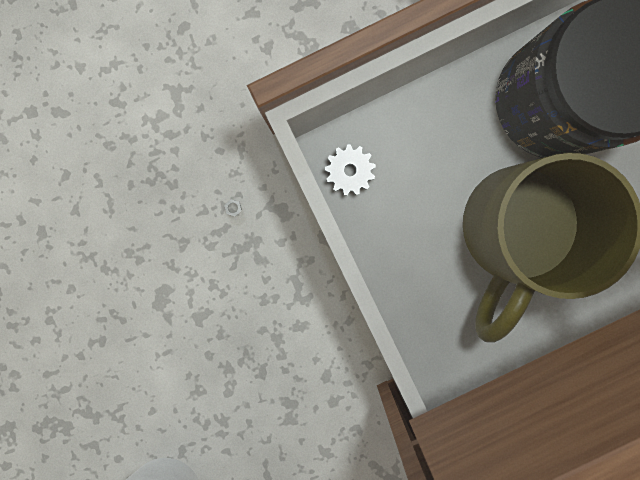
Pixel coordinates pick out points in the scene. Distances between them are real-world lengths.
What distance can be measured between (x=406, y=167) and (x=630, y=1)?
169 millimetres

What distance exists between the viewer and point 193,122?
0.531 metres

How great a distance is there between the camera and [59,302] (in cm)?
53.4

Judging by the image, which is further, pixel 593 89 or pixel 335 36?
pixel 335 36

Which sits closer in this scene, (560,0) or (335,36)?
(560,0)

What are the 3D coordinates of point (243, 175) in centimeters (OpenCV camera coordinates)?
(-4.9, -4.1, 53.2)

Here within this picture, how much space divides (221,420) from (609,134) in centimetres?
29.4

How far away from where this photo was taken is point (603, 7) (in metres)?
0.399

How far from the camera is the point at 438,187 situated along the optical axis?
522 mm

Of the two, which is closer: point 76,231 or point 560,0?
point 560,0

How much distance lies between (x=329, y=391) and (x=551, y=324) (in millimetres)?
146

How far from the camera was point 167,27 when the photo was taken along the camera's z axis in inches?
20.83

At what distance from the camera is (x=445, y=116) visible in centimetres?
52.1

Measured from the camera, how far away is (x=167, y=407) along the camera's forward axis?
53.6 cm

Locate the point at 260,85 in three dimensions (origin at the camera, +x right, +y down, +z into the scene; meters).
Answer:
(-0.028, -0.072, 0.390)

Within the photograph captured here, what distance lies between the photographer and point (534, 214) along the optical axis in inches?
20.42

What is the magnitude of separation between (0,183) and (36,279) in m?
0.065
